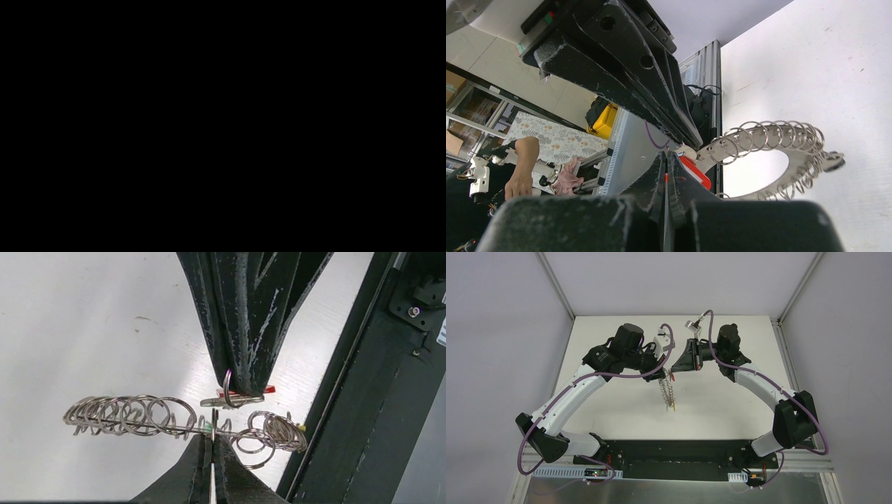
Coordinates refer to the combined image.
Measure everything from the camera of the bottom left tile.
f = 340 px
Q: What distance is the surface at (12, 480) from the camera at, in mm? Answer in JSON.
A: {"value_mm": 366}
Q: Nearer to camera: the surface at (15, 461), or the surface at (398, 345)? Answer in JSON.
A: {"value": "surface at (15, 461)"}
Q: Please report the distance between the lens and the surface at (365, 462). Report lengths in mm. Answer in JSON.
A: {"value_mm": 442}
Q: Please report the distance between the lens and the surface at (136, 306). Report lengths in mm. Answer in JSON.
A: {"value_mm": 405}
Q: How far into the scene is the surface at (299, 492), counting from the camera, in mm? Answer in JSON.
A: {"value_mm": 425}
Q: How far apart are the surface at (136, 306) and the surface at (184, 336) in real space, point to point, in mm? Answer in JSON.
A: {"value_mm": 65}
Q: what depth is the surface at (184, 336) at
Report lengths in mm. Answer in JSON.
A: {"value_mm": 413}
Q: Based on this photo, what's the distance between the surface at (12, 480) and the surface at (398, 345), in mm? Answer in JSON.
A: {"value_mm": 501}
